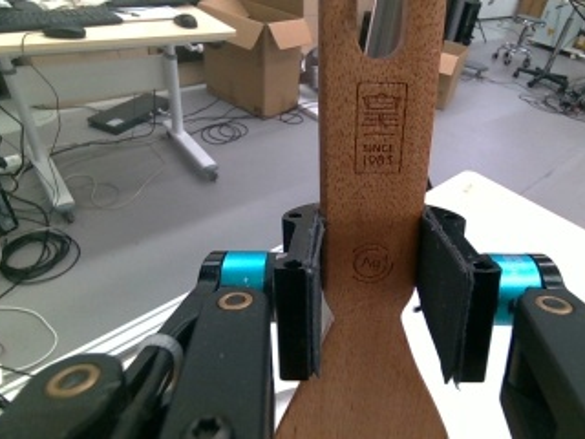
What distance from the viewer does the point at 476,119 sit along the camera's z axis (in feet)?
8.630

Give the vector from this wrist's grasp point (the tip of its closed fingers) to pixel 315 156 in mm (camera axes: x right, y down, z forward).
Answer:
(101, -332, 1930)

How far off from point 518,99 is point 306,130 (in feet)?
6.419

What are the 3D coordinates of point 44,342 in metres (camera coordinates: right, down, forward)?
(-0.670, 0.336, 1.144)

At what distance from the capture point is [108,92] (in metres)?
1.752

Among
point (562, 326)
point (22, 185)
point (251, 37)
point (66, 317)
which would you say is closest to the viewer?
point (562, 326)

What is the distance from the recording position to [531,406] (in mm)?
63

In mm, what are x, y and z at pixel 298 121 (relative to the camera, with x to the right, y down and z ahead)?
(43, -578, 2352)

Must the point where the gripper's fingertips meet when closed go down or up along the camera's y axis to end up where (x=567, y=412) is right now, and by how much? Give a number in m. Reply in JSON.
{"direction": "down", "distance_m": 0.018}

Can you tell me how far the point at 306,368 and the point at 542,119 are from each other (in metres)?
3.342

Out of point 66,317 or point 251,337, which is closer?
point 251,337

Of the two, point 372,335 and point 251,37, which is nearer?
point 372,335

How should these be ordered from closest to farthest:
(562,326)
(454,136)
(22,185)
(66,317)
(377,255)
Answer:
(562,326) → (377,255) → (66,317) → (22,185) → (454,136)

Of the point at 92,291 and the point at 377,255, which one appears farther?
the point at 92,291

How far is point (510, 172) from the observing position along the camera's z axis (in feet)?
6.902

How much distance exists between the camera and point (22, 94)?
5.063 ft

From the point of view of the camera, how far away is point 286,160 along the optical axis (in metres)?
1.989

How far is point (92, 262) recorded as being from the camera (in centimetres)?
138.1

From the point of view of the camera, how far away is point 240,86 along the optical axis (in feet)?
7.730

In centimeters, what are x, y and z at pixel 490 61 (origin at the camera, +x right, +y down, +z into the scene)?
(198.2, -158.3, 377.3)

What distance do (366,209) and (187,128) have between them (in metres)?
2.208

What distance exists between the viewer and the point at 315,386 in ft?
0.317

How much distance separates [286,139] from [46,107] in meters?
1.248

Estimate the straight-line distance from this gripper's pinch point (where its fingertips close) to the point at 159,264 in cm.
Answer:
136.9

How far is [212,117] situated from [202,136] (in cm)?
23.7

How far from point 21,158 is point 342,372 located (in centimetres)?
208.1

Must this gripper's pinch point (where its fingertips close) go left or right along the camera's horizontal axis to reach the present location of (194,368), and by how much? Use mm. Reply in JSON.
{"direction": "left", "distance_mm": 34}
